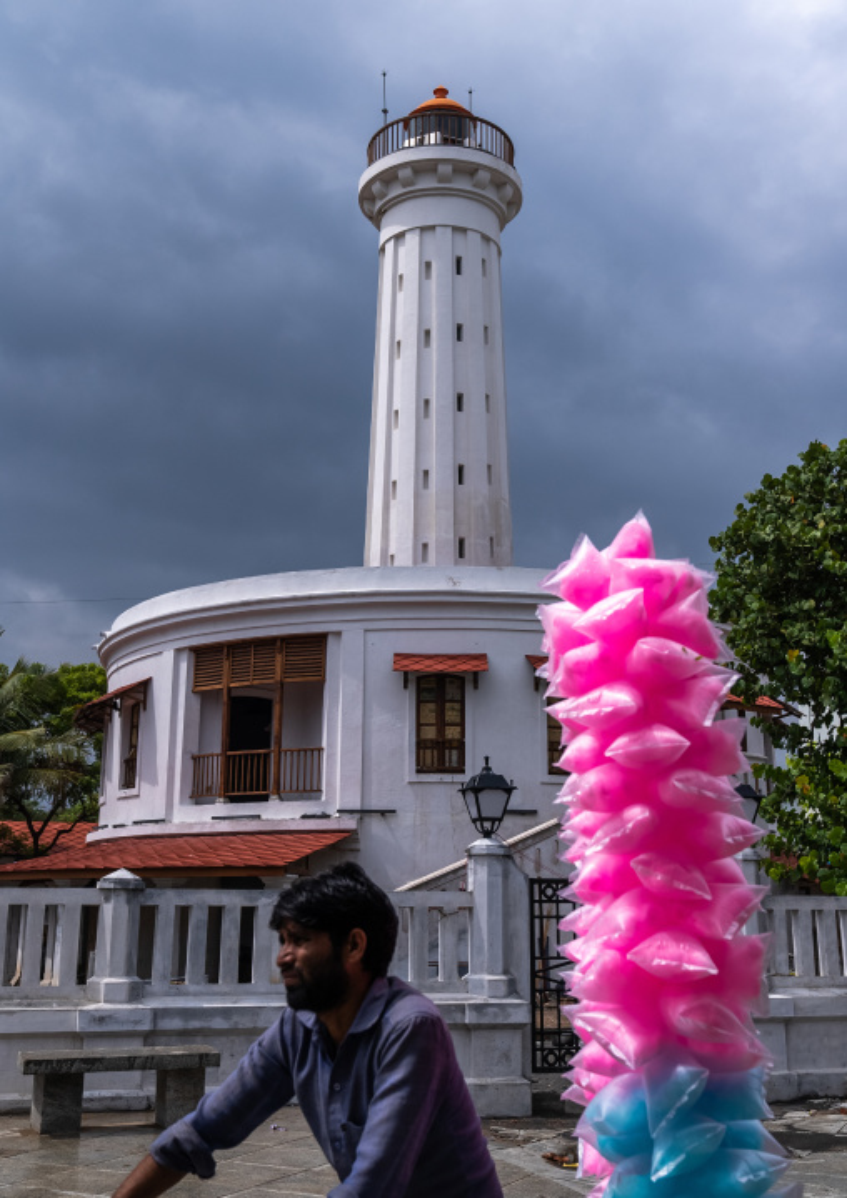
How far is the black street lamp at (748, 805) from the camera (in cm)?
1120.3
